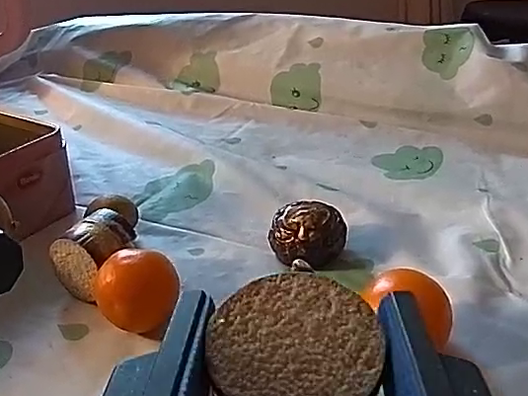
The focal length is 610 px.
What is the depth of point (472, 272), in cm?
26.3
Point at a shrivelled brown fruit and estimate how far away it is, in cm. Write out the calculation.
Pixel: (309, 229)
Edge pixels: (268, 234), (346, 234)
Size in pixels = 346 − 268 = 78 px
Actual size ≈ 3.6 cm
Depth = focal length × actual size ÷ size in pixels = 610 × 3.6 ÷ 78 = 28.2 cm
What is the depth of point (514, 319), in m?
0.231
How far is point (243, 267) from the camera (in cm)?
27.8
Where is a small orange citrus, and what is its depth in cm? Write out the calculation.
Pixel: (138, 282)
Edge pixels: (126, 330), (146, 248)
Size in pixels = √((146 − 126)² + (330 − 248)²) = 84 px
Actual size ≈ 3.3 cm
Depth = focal length × actual size ÷ size in pixels = 610 × 3.3 ÷ 84 = 24.0 cm
